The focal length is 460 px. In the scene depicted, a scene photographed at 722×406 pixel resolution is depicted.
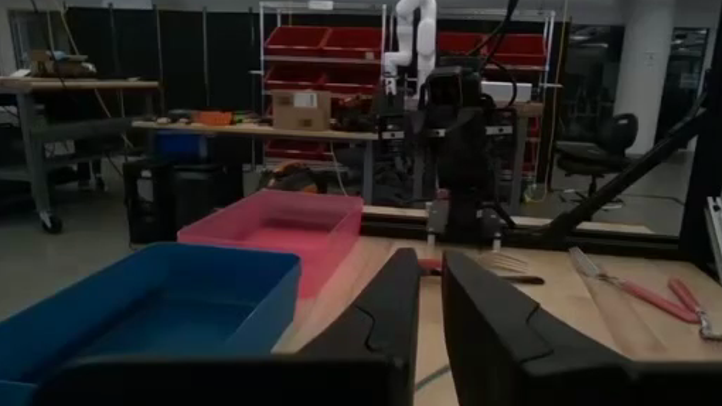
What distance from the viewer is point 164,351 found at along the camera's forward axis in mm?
447

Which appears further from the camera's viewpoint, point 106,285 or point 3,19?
point 3,19

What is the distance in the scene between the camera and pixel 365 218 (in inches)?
32.92

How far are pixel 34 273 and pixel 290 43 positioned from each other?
7.396ft

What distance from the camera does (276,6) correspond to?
4234mm

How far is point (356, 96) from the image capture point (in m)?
3.127

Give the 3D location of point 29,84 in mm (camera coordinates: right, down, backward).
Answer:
(-2285, -824, -3322)

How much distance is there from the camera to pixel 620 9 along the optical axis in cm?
411.5

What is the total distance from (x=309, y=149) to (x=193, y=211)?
3.024 feet

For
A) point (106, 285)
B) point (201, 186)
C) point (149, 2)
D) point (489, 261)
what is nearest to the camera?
point (106, 285)

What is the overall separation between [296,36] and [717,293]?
345.2cm

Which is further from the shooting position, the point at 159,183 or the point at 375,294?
the point at 159,183

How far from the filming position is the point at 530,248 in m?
0.727

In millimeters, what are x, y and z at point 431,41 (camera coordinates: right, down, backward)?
(411, -939, -2624)

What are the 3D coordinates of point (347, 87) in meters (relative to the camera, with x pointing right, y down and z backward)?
(-0.095, -0.882, -3.485)

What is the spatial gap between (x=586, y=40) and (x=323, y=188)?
3.032 meters

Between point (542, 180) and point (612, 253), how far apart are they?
3.091 meters

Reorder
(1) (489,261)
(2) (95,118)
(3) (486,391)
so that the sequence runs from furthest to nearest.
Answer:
(2) (95,118), (1) (489,261), (3) (486,391)

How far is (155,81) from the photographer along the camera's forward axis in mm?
4008

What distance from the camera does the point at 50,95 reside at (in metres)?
3.610

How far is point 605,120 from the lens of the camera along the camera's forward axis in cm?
300.4

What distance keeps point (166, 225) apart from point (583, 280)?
2.945m

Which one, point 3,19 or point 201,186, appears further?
point 3,19
